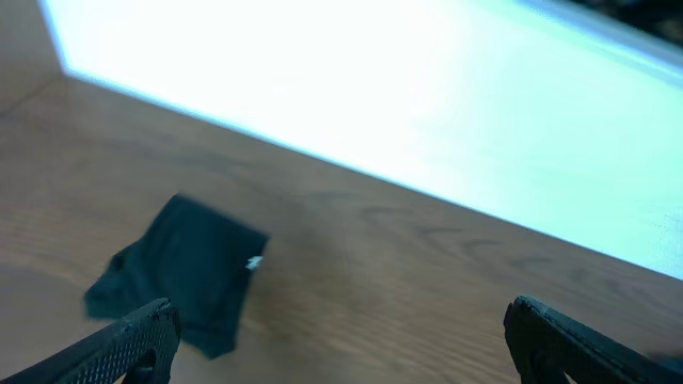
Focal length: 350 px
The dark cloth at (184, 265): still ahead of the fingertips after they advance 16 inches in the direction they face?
Nope
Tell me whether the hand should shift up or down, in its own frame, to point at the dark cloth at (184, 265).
You'd move down.
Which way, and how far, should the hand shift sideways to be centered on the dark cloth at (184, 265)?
Probably 21.0 centimetres to the left.
